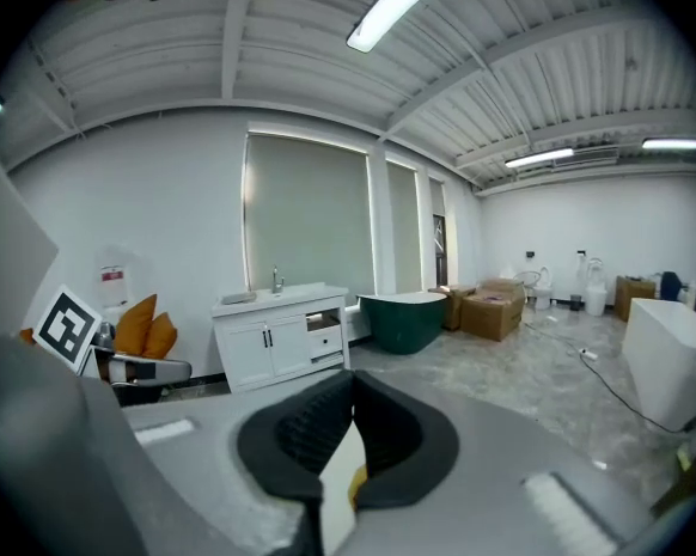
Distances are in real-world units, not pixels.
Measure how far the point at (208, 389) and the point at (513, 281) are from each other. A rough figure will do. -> About 3.5 m.
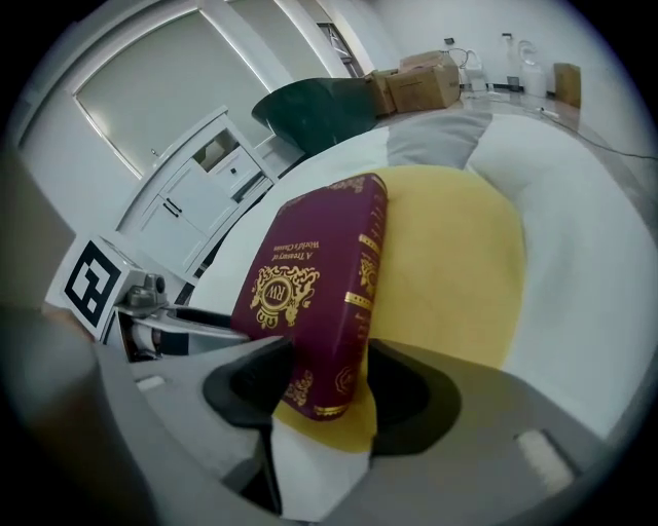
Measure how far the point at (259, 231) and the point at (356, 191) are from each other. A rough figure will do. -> About 0.3 m.
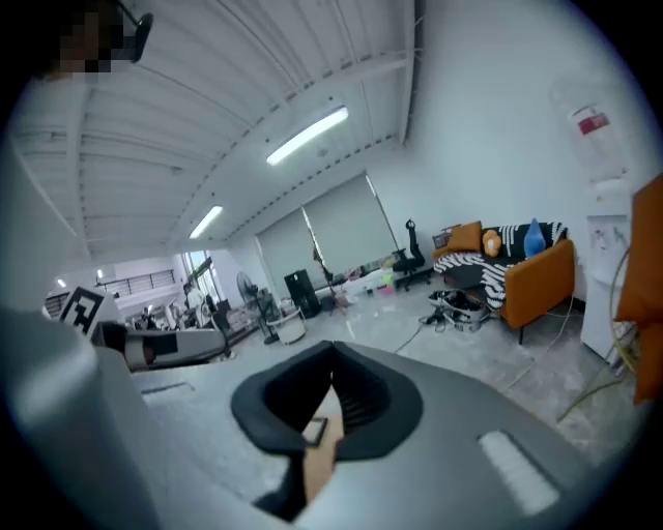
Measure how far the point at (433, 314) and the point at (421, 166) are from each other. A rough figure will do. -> About 2.8 m.
